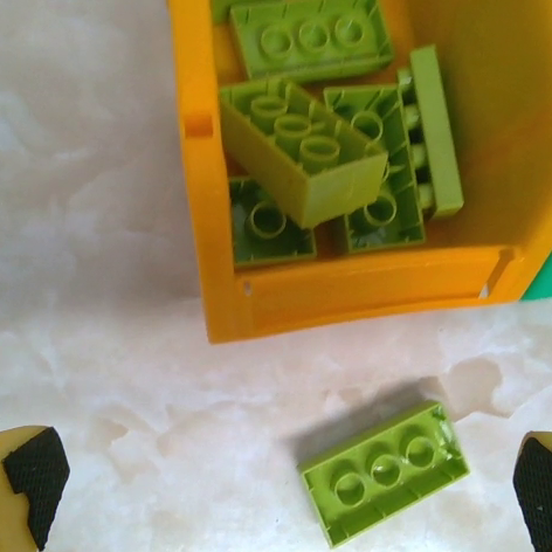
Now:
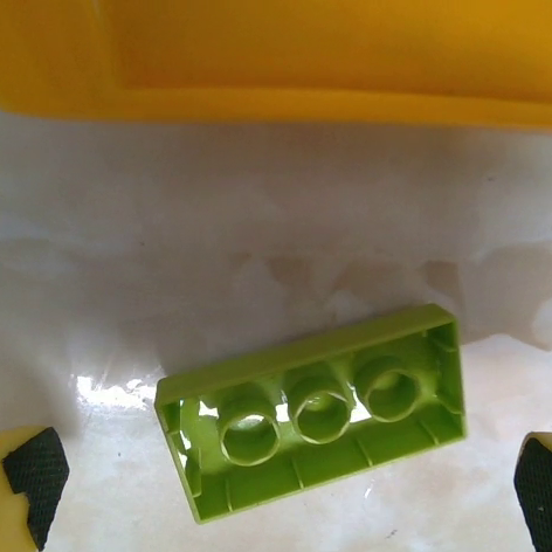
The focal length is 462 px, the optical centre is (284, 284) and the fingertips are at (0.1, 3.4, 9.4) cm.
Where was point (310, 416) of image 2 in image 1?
[379, 474]
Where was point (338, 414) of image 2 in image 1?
[394, 471]
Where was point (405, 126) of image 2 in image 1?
[391, 315]
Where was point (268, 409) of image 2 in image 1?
[356, 472]
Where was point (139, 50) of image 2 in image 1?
[266, 309]
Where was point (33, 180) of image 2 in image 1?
[225, 373]
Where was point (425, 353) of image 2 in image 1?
[433, 427]
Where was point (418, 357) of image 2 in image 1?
[430, 430]
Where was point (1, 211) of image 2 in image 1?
[212, 390]
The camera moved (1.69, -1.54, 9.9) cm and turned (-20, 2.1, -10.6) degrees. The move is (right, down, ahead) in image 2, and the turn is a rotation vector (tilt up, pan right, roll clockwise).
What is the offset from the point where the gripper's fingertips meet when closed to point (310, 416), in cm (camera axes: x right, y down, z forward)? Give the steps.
Match in image 1: (379, 474)
Lens distortion: small
Corrected for the turn = (379, 474) rotated by (20, -2.1, 10.6) degrees = (335, 314)
Shift in y = 314 − 416 = -102 px
Pixels from centre = 314 − 284 = 30 px
Depth = (focal length × move down − pixels from centre × move ahead) / shift = (462 × (-1.54) − 30 × 9.9) / (-102) = (-711.48 − 297) / (-102) = -1008.48 / (-102) = 9.9 cm
Right of the camera = (x − centre x) × depth / focal length = (310 − 284) × 9.9 / 462 = 0.6 cm
Down from the camera = (y − centre y) × depth / focal length = (416 − 284) × 9.9 / 462 = 2.8 cm
From the fingertips = (right, down, depth) − fingertips = (0.6, 2.8, 9.9) − (0.1, 3.4, 9.4) = (0.5, -0.6, 0.5) cm
Between the fingers? maybe
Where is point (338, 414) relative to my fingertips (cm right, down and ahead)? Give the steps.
Match in image 1: (394, 471)
Lens distortion: small
Corrected for the turn = (394, 471) rotated by (20, -2.1, 10.6) degrees = (349, 314)
Shift in y = 314 − 414 = -100 px
Pixels from centre = 314 − 284 = 30 px
Depth = (focal length × move down − pixels from centre × move ahead) / shift = (462 × (-1.54) − 30 × 9.9) / (-100) = (-711.48 − 297) / (-100) = -1008.48 / (-100) = 10.1 cm
Right of the camera = (x − centre x) × depth / focal length = (338 − 284) × 10.1 / 462 = 1.2 cm
Down from the camera = (y − centre y) × depth / focal length = (414 − 284) × 10.1 / 462 = 2.8 cm
From the fingertips = (right, down, depth) − fingertips = (1.2, 2.8, 10.1) − (0.1, 3.4, 9.4) = (1.1, -0.6, 0.7) cm
Between the fingers? maybe
